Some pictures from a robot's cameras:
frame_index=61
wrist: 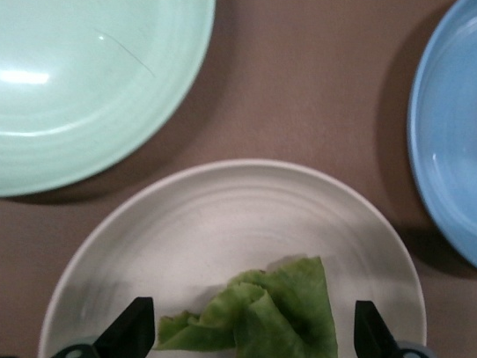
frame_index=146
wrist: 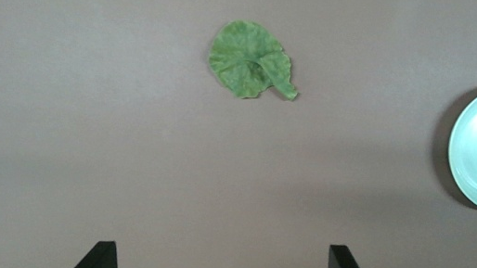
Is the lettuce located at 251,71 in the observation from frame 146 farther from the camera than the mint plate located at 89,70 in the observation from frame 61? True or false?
True.
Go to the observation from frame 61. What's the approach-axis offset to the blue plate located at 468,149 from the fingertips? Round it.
6 centimeters.
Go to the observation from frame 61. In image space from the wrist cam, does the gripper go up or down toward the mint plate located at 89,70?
Up.
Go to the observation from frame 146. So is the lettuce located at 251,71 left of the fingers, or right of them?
Right.
